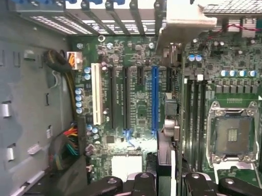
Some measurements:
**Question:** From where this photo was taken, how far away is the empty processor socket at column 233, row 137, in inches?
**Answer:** 11.2

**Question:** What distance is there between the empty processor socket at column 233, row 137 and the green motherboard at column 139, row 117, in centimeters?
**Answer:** 14.2

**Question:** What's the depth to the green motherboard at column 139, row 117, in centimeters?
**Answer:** 28.1

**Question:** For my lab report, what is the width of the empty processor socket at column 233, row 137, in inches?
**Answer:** 2.9

